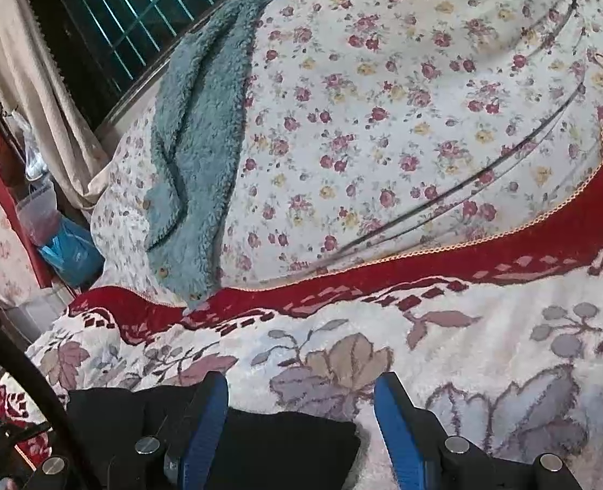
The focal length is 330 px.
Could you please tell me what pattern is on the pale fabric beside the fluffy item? Small, scattered flowers
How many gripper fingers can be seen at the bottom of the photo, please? There are two gripper fingers.
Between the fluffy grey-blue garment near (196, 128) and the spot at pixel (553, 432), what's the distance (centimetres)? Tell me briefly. Estimated: 74.0 centimetres.
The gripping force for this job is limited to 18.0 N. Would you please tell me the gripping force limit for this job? 18.0 N
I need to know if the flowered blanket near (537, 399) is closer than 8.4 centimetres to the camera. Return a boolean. False
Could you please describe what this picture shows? A gripper with two blue-and-black fingers is over a bed with flowered fabrics, where a black cloth lies on the blanket and a fluffy grey-blue garment is draped further back, near a barred window.
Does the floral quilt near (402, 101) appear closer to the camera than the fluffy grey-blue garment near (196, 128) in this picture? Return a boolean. True
